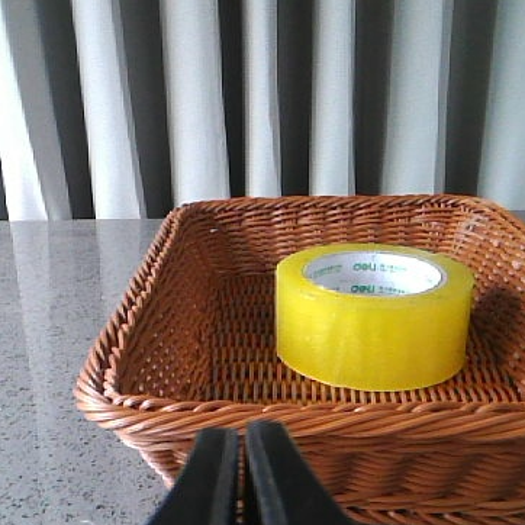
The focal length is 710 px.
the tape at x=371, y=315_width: 10.5 centimeters
